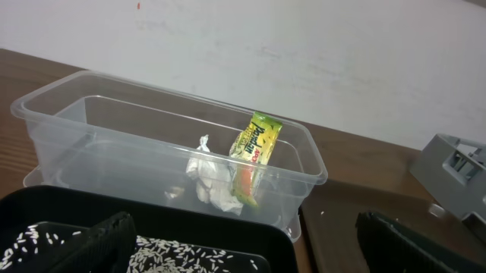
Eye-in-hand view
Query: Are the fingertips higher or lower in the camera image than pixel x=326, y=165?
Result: lower
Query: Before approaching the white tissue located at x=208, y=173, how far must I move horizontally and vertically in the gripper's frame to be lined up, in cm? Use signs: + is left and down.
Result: (4, 7)
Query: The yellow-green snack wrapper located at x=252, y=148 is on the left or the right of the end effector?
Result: right
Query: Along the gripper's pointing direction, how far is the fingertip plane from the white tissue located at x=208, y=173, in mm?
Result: 136
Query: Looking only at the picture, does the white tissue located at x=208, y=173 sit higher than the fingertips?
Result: yes
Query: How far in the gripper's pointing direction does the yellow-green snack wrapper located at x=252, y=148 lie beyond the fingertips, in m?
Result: 0.23
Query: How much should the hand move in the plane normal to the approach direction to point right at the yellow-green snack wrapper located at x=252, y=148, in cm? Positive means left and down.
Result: (-1, 9)
